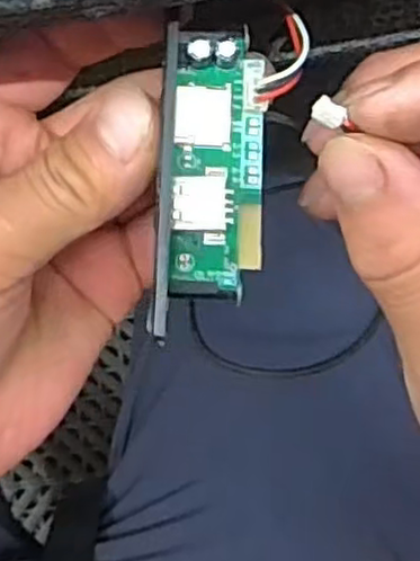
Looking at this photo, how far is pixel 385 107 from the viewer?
0.16 metres

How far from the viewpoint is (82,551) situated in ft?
1.52

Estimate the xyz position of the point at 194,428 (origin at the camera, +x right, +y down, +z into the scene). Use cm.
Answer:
(-0.9, 8.0, 45.8)

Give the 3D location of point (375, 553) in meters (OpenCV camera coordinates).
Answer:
(0.087, 0.139, 0.445)

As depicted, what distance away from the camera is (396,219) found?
0.558 ft

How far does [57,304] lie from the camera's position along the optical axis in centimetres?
22.0

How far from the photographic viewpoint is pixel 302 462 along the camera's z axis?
44.4cm

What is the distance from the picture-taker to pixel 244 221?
0.595ft

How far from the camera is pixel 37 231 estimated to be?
17.9cm

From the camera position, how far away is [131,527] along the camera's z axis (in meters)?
0.46

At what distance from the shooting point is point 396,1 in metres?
0.22

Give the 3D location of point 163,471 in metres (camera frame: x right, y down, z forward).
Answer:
(-0.027, 0.105, 0.467)
